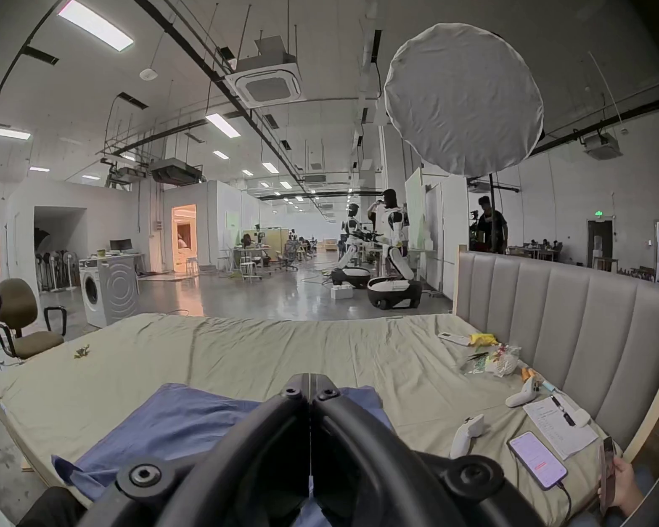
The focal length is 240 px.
Pixel [338, 297] and pixel [399, 237]: which one is nearer to the camera? Answer in a sentence.
Pixel [399, 237] is the nearer one.
At what distance from the camera does pixel [157, 327] appear in m? Answer in a sentence.
That's 1.02 meters.
Measure pixel [120, 271] to pixel [145, 183], straight line. (in m) Tell me briefly.
approx 6.10 meters
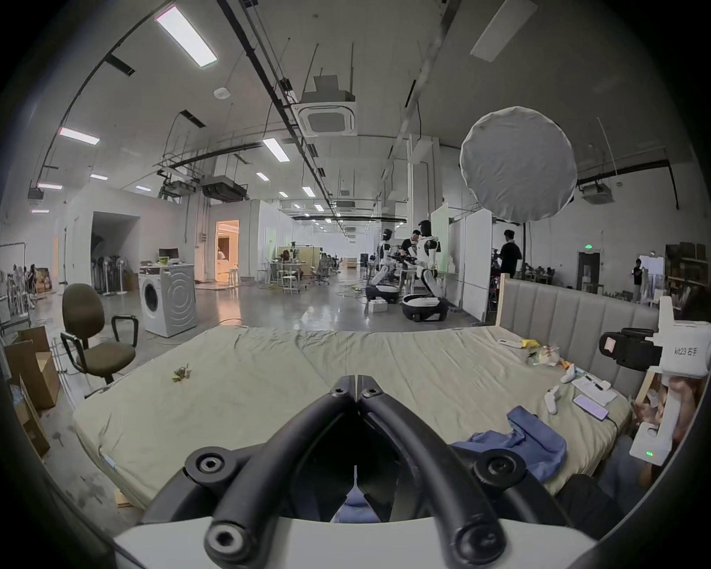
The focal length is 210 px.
Pixel [376, 336] and pixel [421, 108]: which one is nearer to the camera? Answer in a sentence.
Pixel [376, 336] is the nearer one.
At what distance from the camera does pixel [444, 194] appear in m? Answer in a sentence.
That's 6.27 meters.
Measure pixel [444, 194] to pixel [421, 108], straight line. (in m) Tell me briefly.
approx 2.96 meters
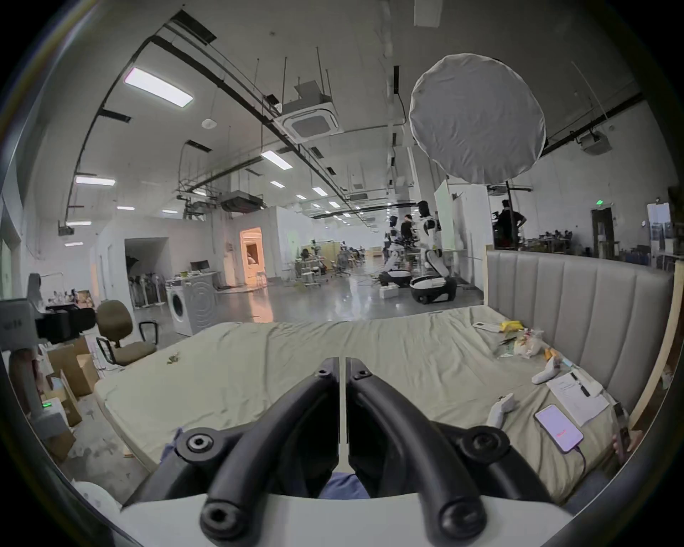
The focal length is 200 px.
Pixel [206, 391] and pixel [414, 171]: which one is nearer to the camera? Answer in a sentence.
Pixel [206, 391] is the nearer one.
At what distance from the camera does pixel [203, 365] appear in m? Answer in a sentence.
That's 0.74 meters.
Measure pixel [414, 171] to pixel [170, 261], straight line. (in m) Tell me briefly.
approx 8.78 meters
